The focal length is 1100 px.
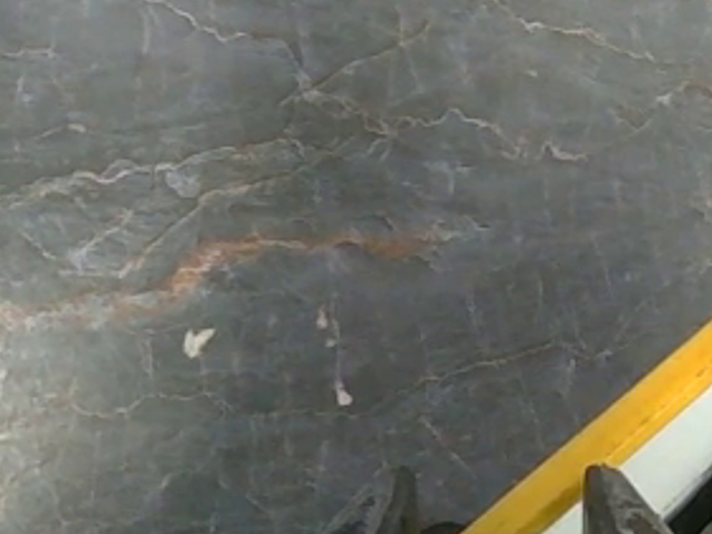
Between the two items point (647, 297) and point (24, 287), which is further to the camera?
point (647, 297)

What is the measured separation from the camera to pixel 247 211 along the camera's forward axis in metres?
0.341

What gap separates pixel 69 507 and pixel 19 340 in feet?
0.166

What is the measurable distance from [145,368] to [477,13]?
0.152m

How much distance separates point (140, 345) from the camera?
0.334 metres

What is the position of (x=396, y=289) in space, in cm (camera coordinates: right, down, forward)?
(1.4, 0.8, 35.0)

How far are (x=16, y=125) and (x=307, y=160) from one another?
8.2 centimetres

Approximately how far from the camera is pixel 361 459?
0.347 metres

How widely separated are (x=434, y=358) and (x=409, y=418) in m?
0.021

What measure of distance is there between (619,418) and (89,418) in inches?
8.42

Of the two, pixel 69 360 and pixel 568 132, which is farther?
pixel 568 132

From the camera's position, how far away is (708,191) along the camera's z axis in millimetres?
374

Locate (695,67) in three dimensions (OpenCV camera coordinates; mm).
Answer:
(118, -70, 374)

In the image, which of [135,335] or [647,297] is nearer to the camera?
[135,335]

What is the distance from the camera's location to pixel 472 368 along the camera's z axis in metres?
0.355

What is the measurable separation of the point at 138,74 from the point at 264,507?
0.134m

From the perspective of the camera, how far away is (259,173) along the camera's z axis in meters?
0.343

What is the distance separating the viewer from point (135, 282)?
13.15 inches

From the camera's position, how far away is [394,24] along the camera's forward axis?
0.352 m

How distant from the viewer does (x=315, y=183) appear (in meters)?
0.346

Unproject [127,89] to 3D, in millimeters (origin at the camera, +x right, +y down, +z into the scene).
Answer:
(-65, -51, 335)
